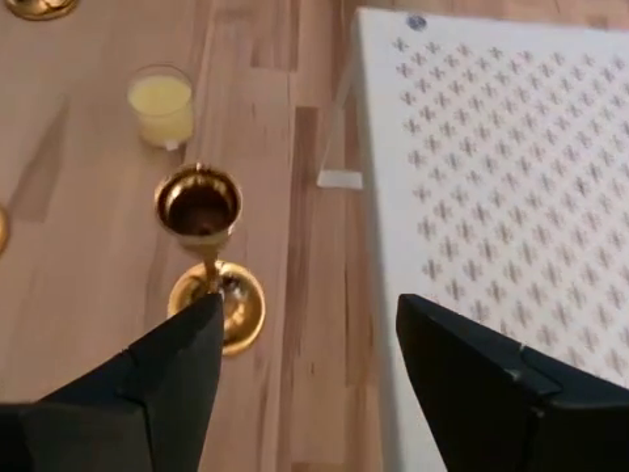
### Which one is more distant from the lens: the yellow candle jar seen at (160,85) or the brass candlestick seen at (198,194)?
yellow candle jar

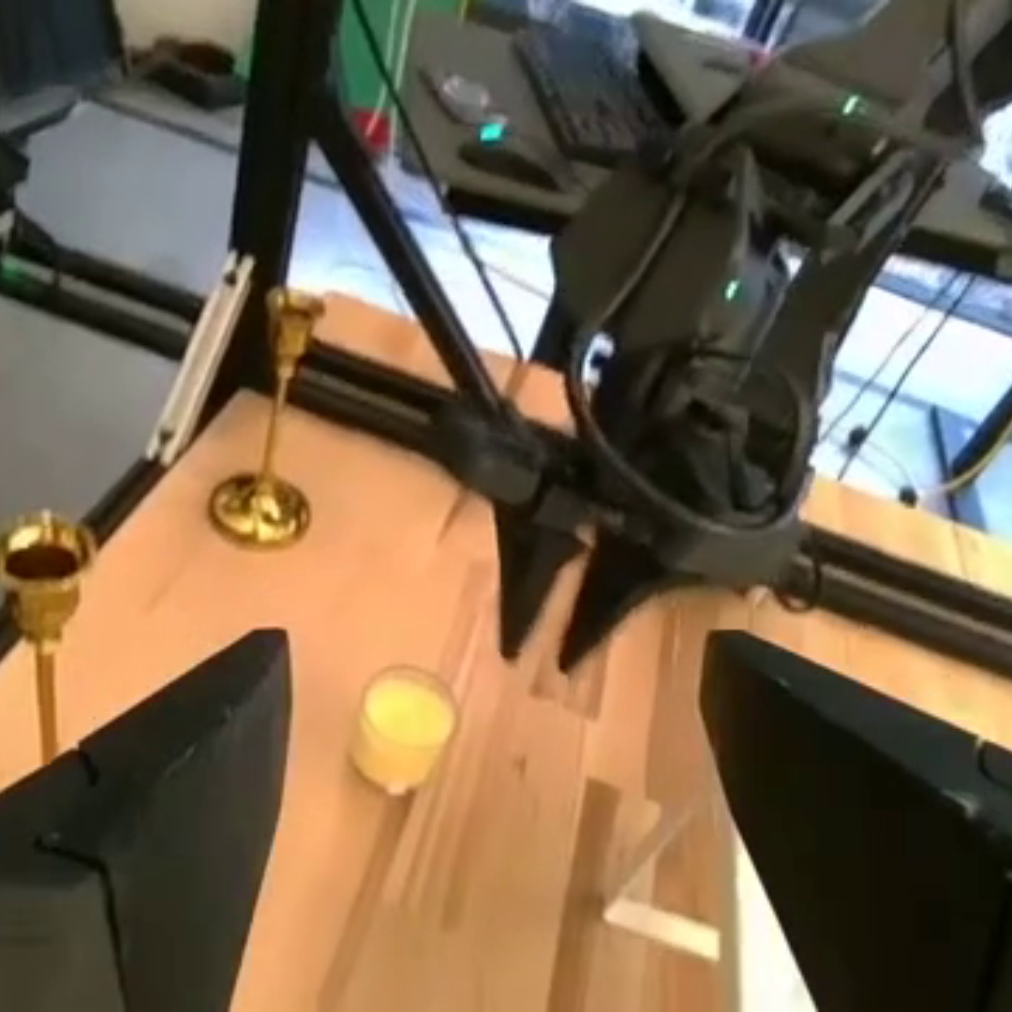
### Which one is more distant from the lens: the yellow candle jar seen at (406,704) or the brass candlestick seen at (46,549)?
yellow candle jar

